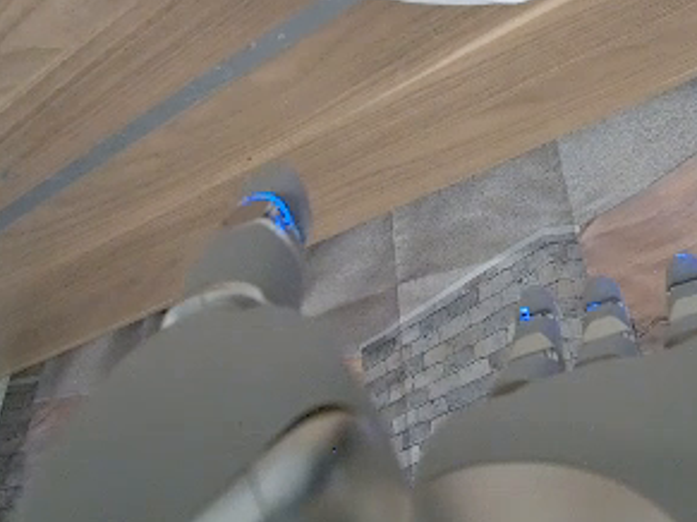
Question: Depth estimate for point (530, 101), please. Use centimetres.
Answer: 47.4 cm

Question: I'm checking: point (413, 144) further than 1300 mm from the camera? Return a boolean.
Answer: false

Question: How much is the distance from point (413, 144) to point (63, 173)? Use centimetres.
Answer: 32.2 cm

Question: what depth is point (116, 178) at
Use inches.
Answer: 21.8 in

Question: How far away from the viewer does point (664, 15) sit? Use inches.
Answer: 15.1 in

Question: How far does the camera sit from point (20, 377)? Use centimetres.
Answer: 104.1 cm

